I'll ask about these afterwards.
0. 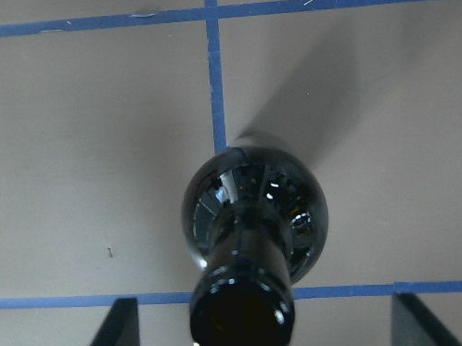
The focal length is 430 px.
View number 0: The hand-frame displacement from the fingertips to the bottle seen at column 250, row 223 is 0 cm to the left, 3 cm up and 1 cm forward.
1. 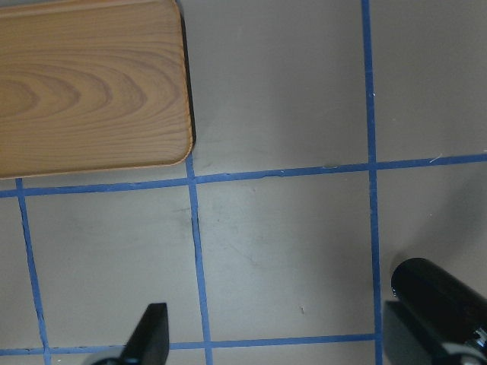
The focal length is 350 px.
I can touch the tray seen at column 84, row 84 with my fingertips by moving 23 cm to the left, 16 cm up and 32 cm forward.
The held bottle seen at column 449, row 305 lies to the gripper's right.
